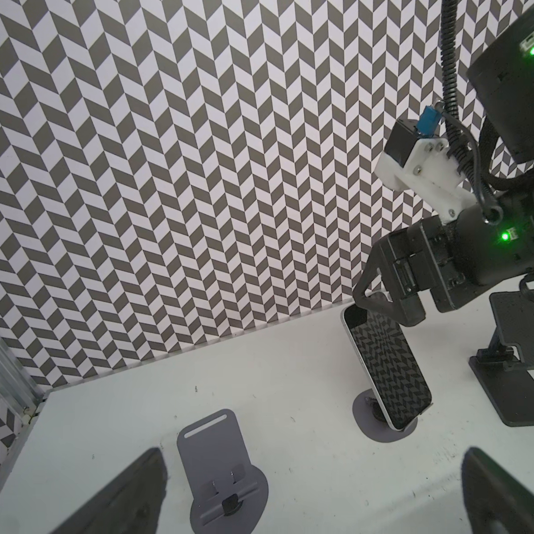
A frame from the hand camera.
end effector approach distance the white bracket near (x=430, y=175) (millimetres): 183
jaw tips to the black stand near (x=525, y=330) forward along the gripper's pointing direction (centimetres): 24.3
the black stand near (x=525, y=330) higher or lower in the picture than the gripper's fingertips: higher
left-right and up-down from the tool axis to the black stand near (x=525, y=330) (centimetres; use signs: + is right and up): +27.4, -12.3
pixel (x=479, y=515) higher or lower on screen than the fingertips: lower
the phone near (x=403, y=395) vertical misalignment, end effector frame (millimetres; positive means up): -177
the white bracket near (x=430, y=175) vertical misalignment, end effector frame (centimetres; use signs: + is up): +5.5
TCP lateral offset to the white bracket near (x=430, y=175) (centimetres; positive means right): +10.1
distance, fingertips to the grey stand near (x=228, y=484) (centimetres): 27.2
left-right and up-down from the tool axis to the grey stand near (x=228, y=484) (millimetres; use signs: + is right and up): -76, -227
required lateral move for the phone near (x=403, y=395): right
